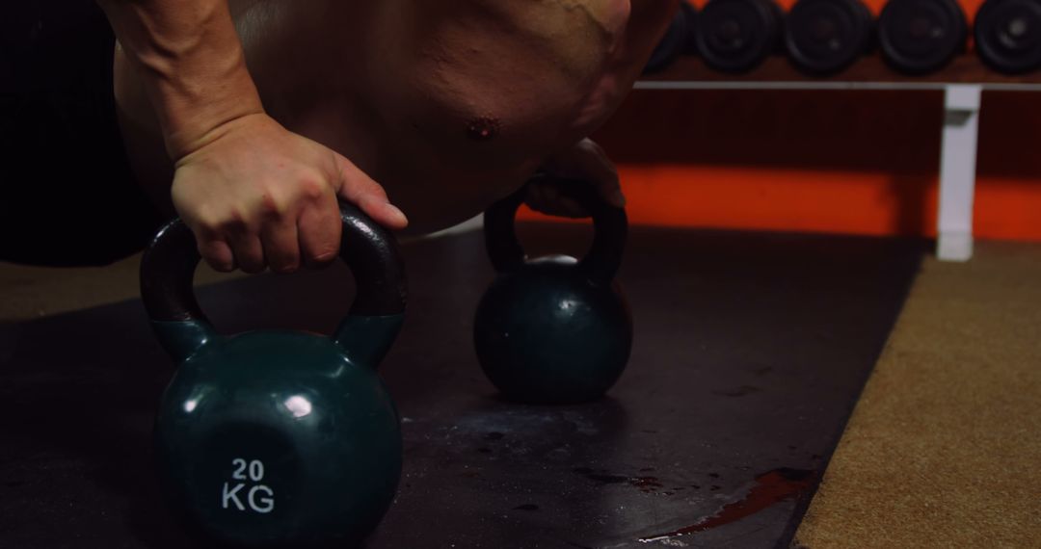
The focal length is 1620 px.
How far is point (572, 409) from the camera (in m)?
2.032
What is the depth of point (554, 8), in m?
1.509
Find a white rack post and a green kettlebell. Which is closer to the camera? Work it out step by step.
White rack post: at (957, 171), depth ≈ 364.8 cm
Green kettlebell: at (555, 308), depth ≈ 197.9 cm
Depths: 197.9 < 364.8
Answer: green kettlebell
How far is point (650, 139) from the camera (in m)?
4.643
